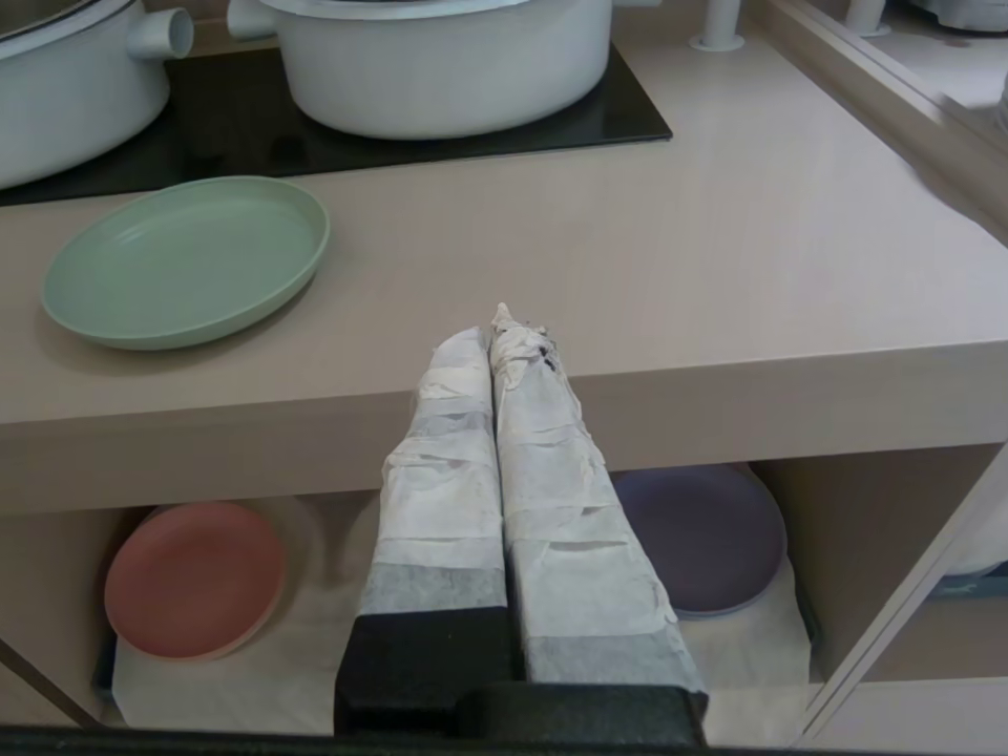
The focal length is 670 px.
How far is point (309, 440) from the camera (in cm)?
38.4
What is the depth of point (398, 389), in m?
0.360
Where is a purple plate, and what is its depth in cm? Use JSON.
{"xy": [704, 512], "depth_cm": 72.5}
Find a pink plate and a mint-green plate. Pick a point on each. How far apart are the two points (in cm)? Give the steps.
Pink plate: pixel (200, 563), depth ~ 76.2 cm
Mint-green plate: pixel (190, 264), depth ~ 46.2 cm
Gap in the image plane ~ 30.5 cm
Depth gap = 76.2 - 46.2 = 30.0 cm
Distance = sqrt(gap in the image plane**2 + depth gap**2) = sqrt(30.5**2 + 30.0**2) = 42.8 cm
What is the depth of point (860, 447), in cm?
40.6
